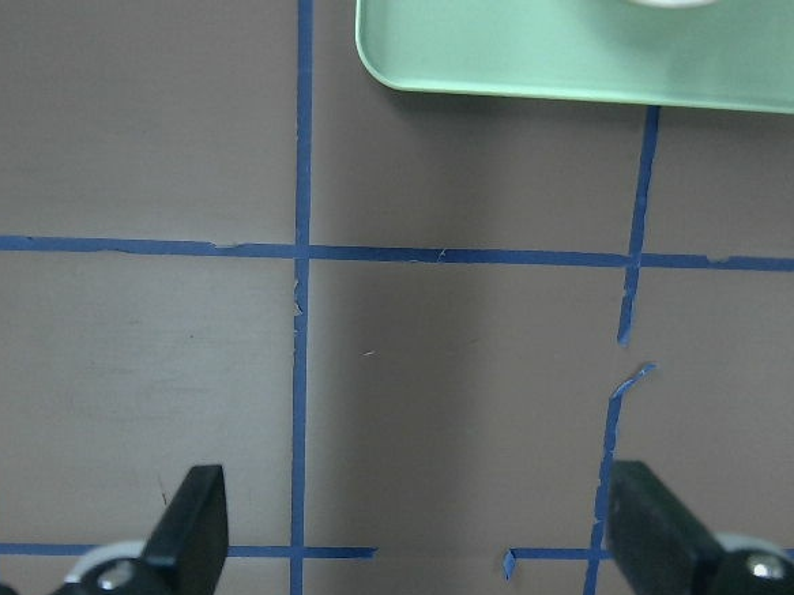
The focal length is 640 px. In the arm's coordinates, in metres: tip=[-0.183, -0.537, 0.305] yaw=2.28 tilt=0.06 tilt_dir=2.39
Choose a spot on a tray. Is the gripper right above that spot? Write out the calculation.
Tray: pixel (722, 55)
Where the gripper would land: (371, 293)
Offset right in the picture ≈ 0.240 m
Offset up in the picture ≈ 0.160 m
Picture right, in the arm's axes = (cos(yaw), sin(yaw)) = (cos(2.28), sin(2.28)) = (-0.651, 0.759)
Picture up, in the arm's axes = (-sin(yaw), cos(yaw)) = (-0.759, -0.651)
Move = offset right × picture right + offset up × picture up = 0.240 × (-0.651, 0.759) + 0.160 × (-0.759, -0.651) = (-0.278, 0.078) m
Target = tip + move = (-0.183, -0.537) + (-0.278, 0.078) = (-0.461, -0.459) m
Distance to move = √((-0.278)² + 0.078²) = 0.289 m
Lined up (within 0.02 m)? 0.289 ≥ 0.02, so no
